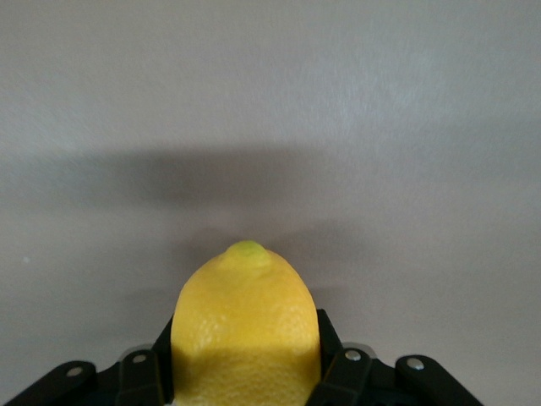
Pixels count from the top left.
The camera is separated from the surface at <279, 229> by 6.9 inches.
Along the camera's viewing axis, the surface at <219, 17> is 6.1 inches out.
From the lens, the surface at <73, 48> is about 6.3 inches away.
